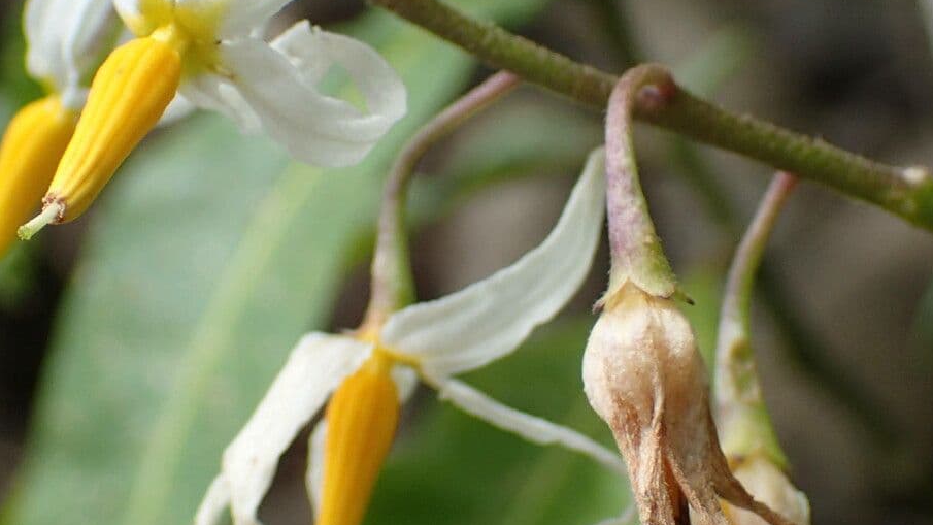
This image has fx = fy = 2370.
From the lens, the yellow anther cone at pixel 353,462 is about 8.7 centimetres away.
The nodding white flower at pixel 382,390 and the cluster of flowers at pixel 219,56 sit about 1.4 centimetres from each other.
